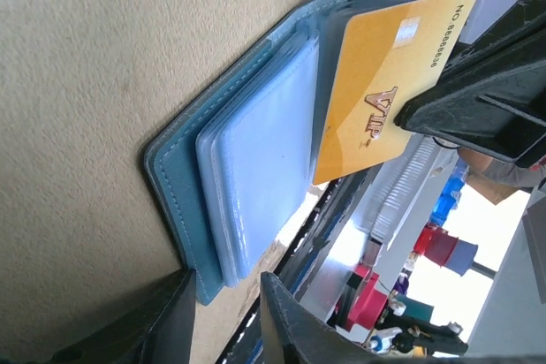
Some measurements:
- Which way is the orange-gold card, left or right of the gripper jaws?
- Right
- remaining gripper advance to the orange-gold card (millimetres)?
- 56 millimetres
